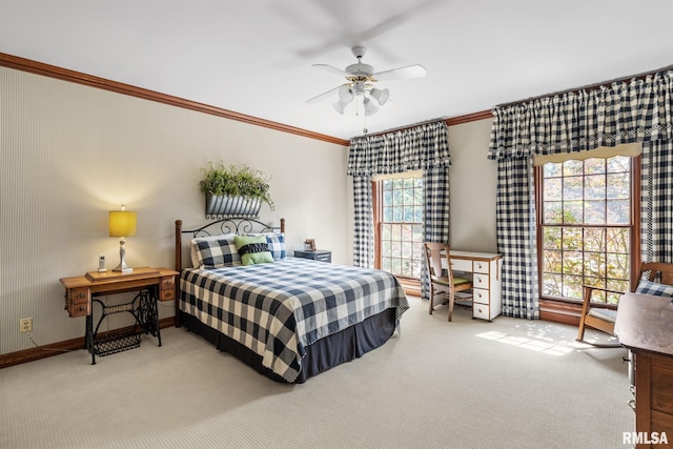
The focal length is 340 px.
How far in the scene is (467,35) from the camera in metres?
2.65

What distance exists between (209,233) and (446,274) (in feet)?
10.8

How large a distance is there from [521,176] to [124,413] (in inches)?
180

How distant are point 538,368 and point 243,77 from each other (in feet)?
12.6

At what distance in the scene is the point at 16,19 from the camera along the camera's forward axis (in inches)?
95.7

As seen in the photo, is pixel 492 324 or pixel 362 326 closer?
pixel 362 326

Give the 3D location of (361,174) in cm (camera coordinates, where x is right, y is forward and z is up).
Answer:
(43, 595, 89)

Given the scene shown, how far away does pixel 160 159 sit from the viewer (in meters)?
3.93

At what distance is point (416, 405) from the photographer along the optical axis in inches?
91.8

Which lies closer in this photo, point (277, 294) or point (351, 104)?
point (277, 294)

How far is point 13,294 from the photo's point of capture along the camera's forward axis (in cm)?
303

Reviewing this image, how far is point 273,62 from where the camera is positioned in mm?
3105

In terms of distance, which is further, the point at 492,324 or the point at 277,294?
the point at 492,324

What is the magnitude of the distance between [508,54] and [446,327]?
289 centimetres

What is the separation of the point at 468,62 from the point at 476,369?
2.74 meters

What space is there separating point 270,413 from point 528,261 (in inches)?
137

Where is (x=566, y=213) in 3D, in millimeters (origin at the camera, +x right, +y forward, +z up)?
(2780, 4094, 127)

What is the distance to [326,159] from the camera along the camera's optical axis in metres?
5.87

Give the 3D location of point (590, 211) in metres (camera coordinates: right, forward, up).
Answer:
(2.95, 3.93, 0.15)

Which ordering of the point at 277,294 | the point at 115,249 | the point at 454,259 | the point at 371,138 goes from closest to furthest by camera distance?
1. the point at 277,294
2. the point at 115,249
3. the point at 454,259
4. the point at 371,138

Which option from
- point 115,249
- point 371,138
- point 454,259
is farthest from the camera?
point 371,138

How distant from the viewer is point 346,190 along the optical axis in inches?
245

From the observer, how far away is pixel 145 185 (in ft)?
12.5
